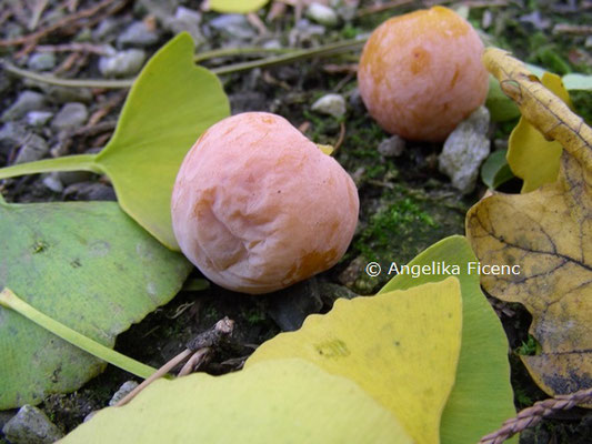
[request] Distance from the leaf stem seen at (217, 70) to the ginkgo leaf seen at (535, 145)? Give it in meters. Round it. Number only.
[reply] 0.07
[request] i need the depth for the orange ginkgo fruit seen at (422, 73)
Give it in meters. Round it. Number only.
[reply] 0.15
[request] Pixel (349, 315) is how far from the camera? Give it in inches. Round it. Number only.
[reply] 5
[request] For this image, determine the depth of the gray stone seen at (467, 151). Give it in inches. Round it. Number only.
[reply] 6
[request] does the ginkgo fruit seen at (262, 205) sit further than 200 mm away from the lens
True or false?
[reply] false
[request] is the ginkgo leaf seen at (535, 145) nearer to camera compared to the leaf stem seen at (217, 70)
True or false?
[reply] true
